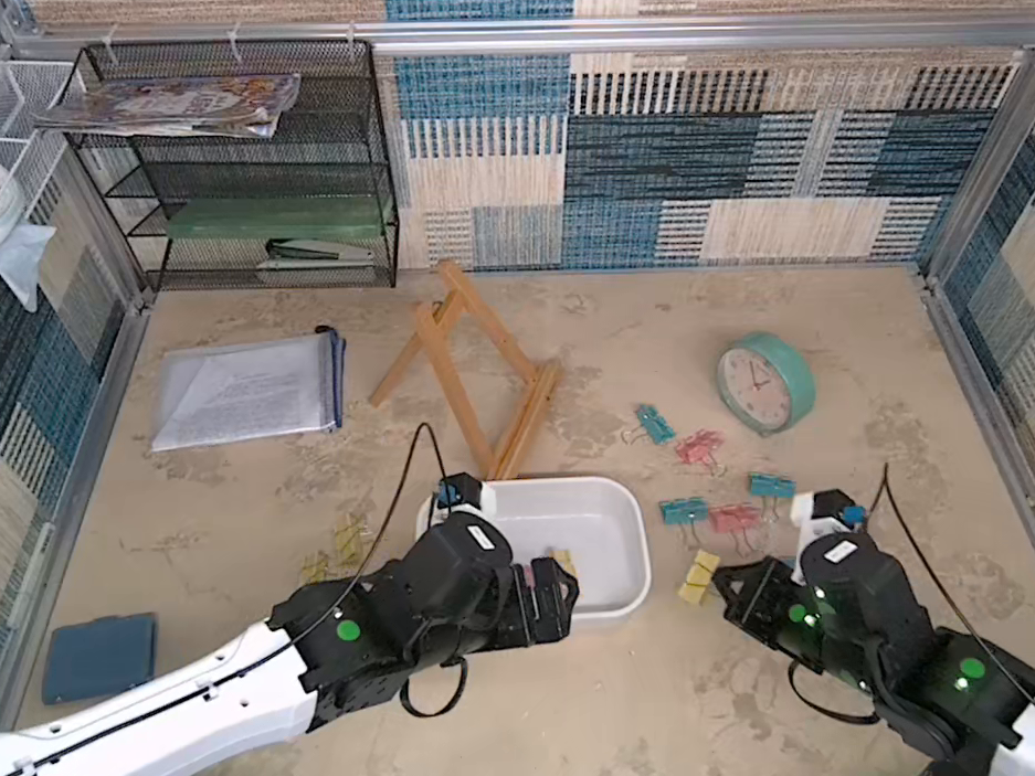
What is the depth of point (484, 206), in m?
1.176
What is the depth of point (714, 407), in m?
1.070
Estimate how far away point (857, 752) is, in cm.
82.2
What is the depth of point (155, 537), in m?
0.971
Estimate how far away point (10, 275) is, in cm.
77.5
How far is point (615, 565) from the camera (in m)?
0.938
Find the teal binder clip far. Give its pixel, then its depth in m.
(656, 426), 1.044 m
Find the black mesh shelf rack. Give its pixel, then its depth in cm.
(197, 210), 111.6 cm
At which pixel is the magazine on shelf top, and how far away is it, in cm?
(228, 105), 87.9 cm
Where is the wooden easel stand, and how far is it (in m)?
(432, 320), 0.874 m
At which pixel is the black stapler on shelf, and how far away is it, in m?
(283, 254), 1.127 m
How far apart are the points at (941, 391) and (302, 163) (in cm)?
89.6
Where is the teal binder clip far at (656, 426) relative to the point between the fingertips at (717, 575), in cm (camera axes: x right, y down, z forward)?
-1.7, -12.4, 23.5
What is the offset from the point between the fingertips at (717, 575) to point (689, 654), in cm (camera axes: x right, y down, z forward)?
-1.1, 10.2, 7.3
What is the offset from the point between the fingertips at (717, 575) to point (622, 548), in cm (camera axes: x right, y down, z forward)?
-7.3, 0.4, 13.5
